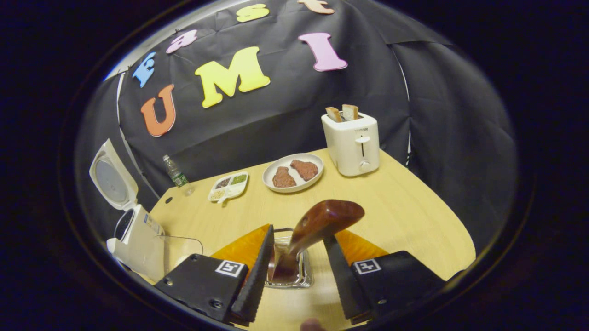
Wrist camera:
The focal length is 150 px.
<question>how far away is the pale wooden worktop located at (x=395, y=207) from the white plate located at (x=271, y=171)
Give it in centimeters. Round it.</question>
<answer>~40 centimeters</answer>
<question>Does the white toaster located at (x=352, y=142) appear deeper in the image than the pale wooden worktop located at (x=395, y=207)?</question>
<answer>yep</answer>
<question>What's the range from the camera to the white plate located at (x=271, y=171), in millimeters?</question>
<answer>~512 millimeters</answer>
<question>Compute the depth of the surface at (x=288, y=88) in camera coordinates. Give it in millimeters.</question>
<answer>~566 millimeters</answer>
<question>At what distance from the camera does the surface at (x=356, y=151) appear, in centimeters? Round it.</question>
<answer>~33 centimeters</answer>
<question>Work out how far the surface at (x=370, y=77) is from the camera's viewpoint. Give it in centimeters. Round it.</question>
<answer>~54 centimeters</answer>
